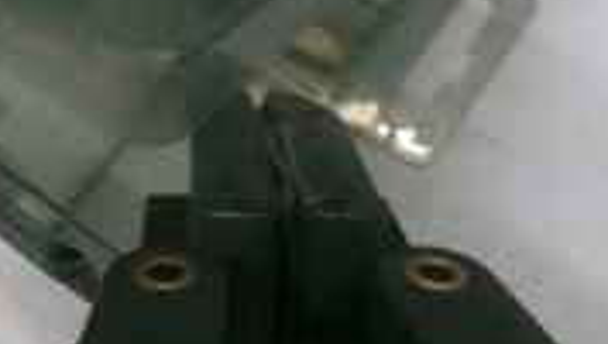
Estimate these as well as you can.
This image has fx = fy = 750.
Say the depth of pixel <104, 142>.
17.2 cm
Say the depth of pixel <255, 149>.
9.4 cm
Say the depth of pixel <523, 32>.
18.1 cm
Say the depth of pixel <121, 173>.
17.2 cm
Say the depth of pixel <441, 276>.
7.7 cm
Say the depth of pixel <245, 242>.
8.1 cm
